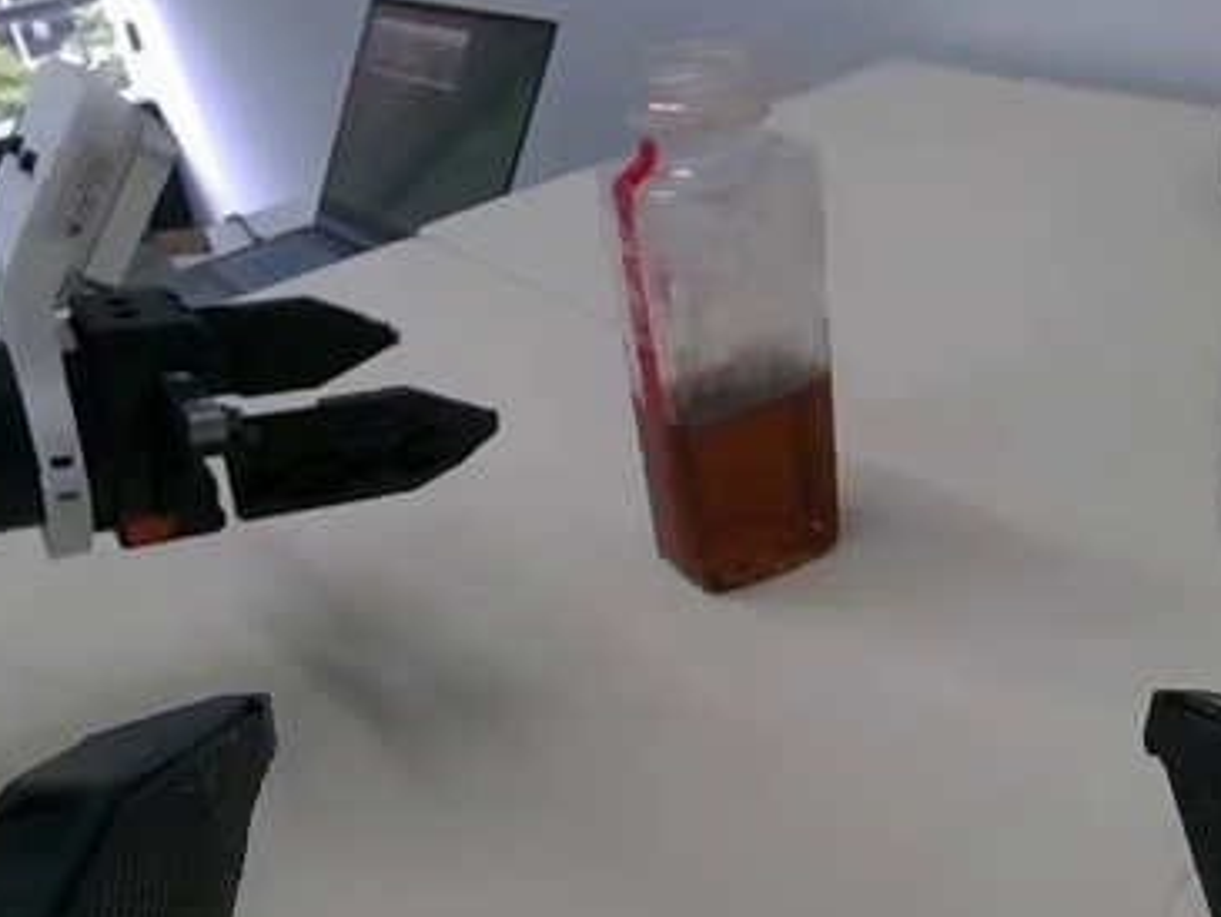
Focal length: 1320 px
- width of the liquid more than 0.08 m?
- no
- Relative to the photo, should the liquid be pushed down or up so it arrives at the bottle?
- up
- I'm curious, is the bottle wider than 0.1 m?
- no
